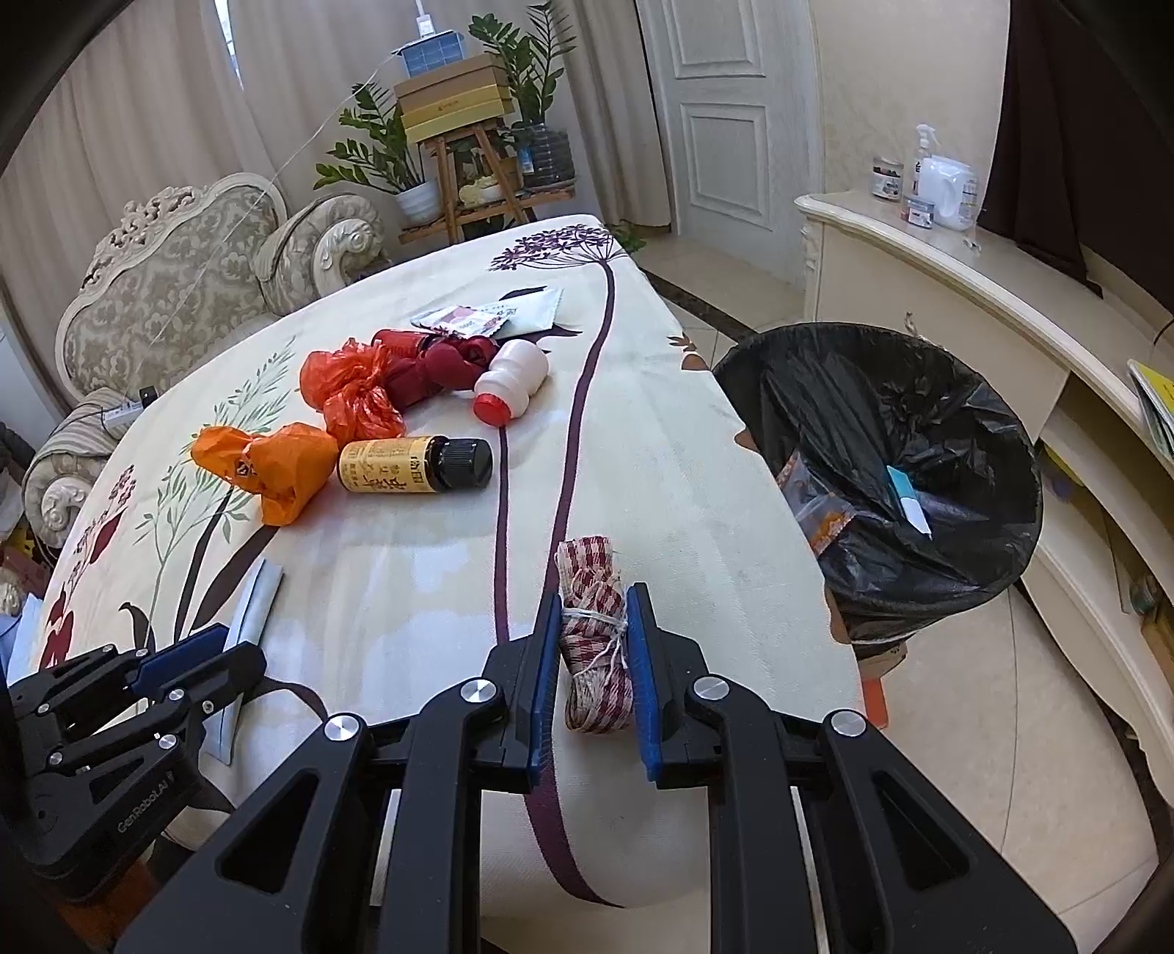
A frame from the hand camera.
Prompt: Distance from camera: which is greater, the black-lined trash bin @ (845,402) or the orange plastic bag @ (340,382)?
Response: the black-lined trash bin

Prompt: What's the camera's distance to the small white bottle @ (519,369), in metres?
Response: 0.196 metres

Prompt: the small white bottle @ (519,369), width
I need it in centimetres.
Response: 2.3 centimetres

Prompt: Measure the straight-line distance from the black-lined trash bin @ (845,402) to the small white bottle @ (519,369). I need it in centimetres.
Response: 29.3 centimetres

